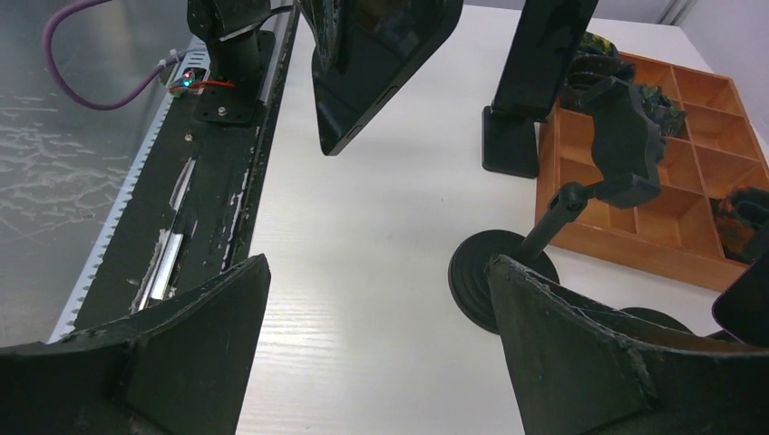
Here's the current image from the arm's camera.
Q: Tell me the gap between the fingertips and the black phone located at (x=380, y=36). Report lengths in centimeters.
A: Looks like 9 cm.
